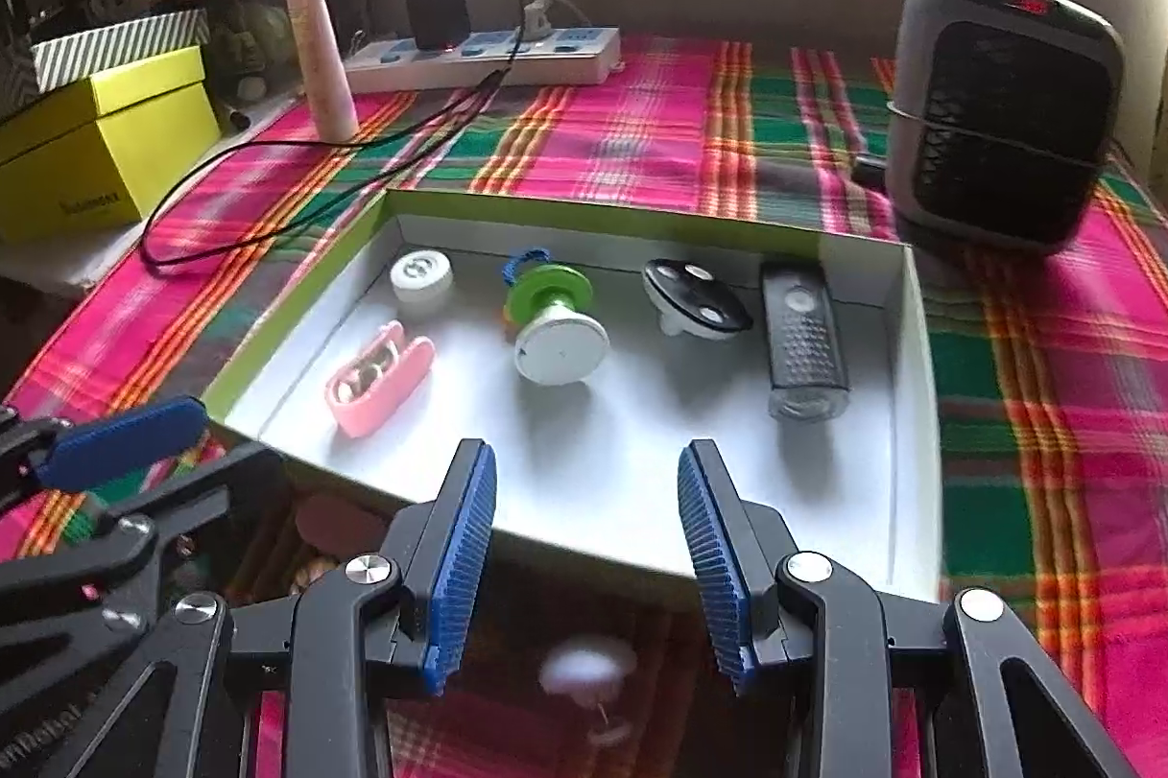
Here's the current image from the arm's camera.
Question: Would you say the power strip is farther from the viewer than the black remote, or closer to the viewer?
Answer: Farther

Question: Is the power strip a place that the pink clip reaches by moving closer to the camera or farther from the camera?
Answer: Farther

Question: Going by the photo, to move the power strip to where the black remote is, would you go right or left?
Answer: Right

